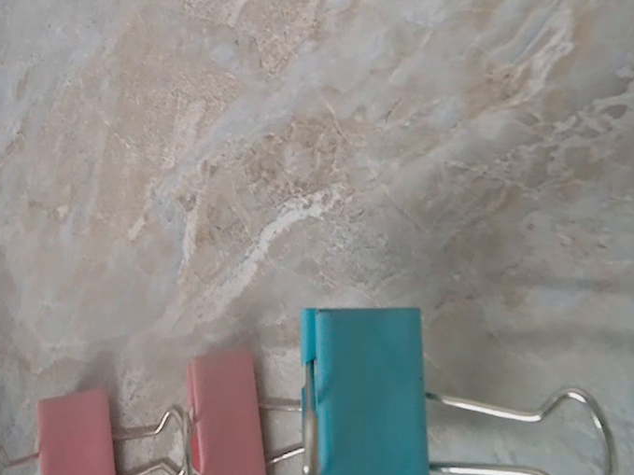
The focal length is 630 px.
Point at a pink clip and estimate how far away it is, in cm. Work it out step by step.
Position in the image: (220, 377)
Edges: (193, 452), (262, 446)
Size in the image = √((262 - 193)² + (452 - 446)²) = 69 px
Physical size ≈ 2.0 cm
Distance = focal length · physical size / size in the image = 630 · 2.0 / 69 = 18.3 cm
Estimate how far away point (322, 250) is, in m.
0.195
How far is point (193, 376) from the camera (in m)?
0.190
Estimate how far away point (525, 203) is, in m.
0.160
